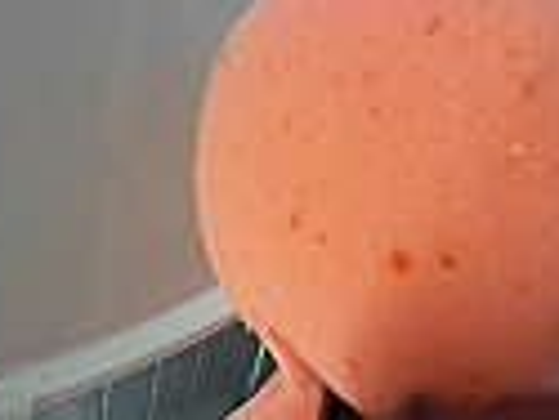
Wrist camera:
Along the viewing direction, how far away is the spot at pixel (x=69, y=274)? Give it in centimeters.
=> approx. 17.5cm
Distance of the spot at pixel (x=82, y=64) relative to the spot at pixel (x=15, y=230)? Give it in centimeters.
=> approx. 7.2cm
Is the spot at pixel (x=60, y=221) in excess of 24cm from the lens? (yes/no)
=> no
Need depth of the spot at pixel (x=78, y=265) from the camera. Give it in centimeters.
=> approx. 17.6cm
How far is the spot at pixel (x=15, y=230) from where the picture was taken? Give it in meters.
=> approx. 0.163m
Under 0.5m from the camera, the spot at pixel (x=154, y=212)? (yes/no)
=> yes
